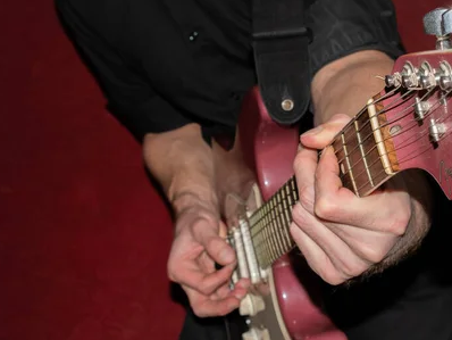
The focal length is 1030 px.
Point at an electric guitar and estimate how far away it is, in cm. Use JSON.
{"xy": [425, 134], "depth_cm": 111.3}
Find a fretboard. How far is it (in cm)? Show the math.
Pixel: (353, 175)
Edge pixels: (253, 246), (385, 127)
Size in the image = √((385 − 253)² + (246 − 127)²) = 178 px
Physical size ≈ 21.1 cm
Distance from the camera = focal length × physical size / size in the image = 1030 × 21.1 / 178 = 122.1 cm
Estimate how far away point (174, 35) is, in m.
1.79
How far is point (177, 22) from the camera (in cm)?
178.2
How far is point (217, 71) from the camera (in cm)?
182.3
